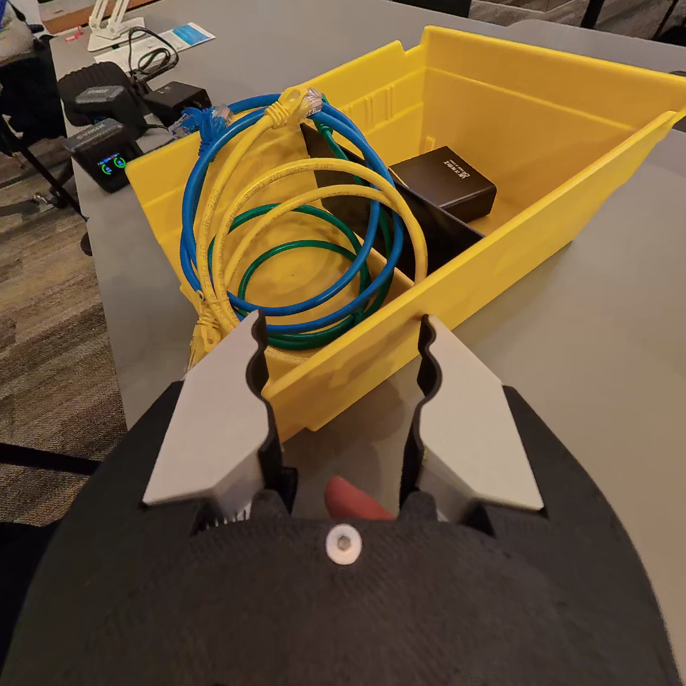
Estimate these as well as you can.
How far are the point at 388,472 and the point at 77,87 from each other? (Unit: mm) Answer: Approx. 866 millimeters.
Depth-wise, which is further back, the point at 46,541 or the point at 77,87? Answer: The point at 77,87.
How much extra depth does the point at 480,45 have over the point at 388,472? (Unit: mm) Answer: Approx. 43 millimeters.
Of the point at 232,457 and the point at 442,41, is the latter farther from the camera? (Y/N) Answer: Y.
